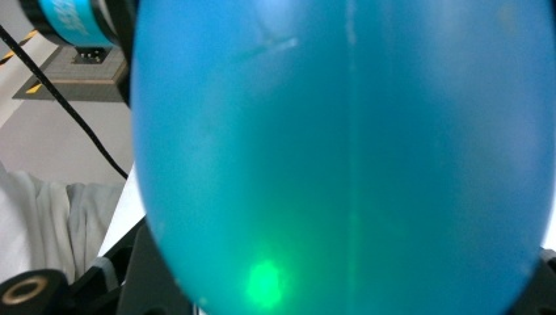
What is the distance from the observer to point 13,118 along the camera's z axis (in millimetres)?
1199

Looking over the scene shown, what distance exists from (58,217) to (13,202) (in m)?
0.055

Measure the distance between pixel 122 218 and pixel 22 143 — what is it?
1208mm

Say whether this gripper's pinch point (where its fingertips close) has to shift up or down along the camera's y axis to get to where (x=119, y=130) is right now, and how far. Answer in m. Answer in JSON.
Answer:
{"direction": "up", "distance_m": 0.111}

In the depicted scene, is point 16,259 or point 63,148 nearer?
point 16,259

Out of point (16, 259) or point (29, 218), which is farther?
point (29, 218)

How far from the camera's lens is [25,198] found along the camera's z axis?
0.351 metres

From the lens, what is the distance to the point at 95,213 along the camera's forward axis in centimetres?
38.3

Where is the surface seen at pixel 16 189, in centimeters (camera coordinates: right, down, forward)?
(-32.0, 4.0, 34.7)

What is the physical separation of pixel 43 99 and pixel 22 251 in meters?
1.297

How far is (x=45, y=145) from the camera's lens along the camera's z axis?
1.094m

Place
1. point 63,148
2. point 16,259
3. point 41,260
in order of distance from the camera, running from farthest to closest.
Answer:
point 63,148
point 41,260
point 16,259

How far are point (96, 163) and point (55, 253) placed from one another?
30.87 inches

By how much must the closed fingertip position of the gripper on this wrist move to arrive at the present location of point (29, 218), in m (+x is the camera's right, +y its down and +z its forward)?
(-0.302, 0.066, 0.222)

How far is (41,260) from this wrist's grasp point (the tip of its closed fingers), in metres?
0.362

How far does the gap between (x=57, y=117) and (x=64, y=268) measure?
3.656 feet

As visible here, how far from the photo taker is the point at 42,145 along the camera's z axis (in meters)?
1.095

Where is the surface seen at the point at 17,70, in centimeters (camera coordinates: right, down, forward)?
(-126.9, -42.4, 138.4)

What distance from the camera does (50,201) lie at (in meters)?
0.377

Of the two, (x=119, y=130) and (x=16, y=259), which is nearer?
(x=16, y=259)

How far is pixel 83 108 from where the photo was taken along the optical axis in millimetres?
1216

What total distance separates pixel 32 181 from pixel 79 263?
0.132 metres

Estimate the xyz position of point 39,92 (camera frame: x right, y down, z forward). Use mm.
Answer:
(-1100, -299, 1310)

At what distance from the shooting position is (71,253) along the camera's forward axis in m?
0.354

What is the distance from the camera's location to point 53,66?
4.819 ft

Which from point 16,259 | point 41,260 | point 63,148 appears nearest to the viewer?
point 16,259
